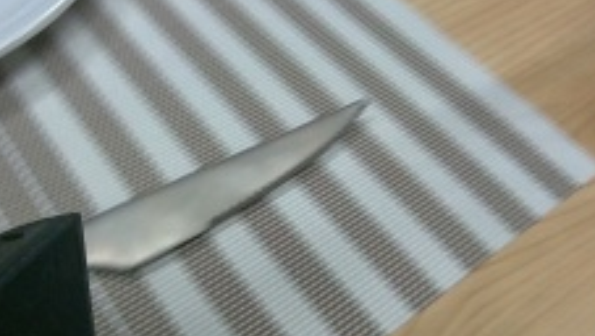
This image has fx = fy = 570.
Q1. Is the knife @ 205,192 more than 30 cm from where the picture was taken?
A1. No.

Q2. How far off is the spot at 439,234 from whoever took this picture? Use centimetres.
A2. 17.9 cm.

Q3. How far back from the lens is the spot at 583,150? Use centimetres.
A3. 20.5 cm.

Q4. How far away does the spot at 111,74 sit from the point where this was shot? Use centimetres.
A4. 20.9 cm.

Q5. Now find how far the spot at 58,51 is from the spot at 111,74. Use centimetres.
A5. 2.3 cm.

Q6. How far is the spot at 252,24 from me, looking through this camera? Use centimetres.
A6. 23.1 cm.

